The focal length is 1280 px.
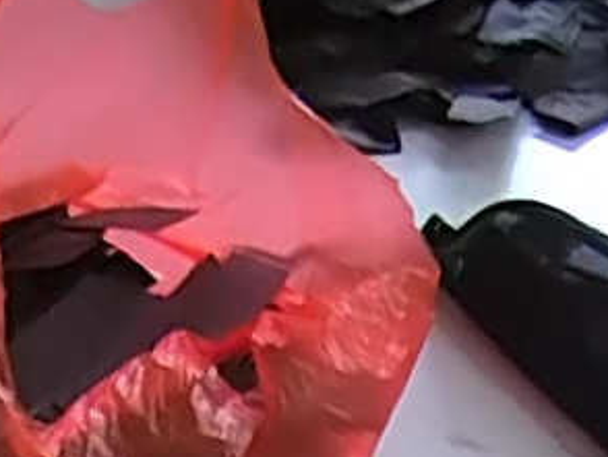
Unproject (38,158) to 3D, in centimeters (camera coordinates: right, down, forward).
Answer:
(-18.0, -4.8, 88.8)

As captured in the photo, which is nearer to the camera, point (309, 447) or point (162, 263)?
point (309, 447)

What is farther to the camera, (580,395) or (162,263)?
(162,263)

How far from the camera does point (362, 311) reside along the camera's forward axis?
2.275 feet

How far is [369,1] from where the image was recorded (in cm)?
124.5

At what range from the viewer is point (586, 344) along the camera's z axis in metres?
0.824

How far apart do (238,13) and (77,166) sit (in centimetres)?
15.7

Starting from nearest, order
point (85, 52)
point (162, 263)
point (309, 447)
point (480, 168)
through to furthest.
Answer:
point (309, 447), point (85, 52), point (162, 263), point (480, 168)

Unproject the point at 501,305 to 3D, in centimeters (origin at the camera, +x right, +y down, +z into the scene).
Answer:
(13.2, 5.1, 85.2)

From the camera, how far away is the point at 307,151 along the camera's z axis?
844 millimetres

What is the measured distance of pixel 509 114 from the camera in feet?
3.654

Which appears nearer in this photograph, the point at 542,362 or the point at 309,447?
the point at 309,447

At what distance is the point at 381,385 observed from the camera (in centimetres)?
68.2

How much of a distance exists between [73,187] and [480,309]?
0.291 m

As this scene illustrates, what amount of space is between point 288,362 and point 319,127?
19.5 cm

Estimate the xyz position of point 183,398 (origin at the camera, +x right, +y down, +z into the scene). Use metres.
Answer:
(-0.062, 0.087, 0.666)

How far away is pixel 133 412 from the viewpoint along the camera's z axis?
0.659 metres

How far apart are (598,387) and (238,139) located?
0.287 metres

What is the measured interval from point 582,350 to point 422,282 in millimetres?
166

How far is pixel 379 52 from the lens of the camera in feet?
4.030

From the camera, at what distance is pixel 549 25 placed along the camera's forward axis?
47.89 inches

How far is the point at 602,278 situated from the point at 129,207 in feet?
1.072

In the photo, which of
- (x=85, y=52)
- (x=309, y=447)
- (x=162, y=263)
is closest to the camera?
(x=309, y=447)
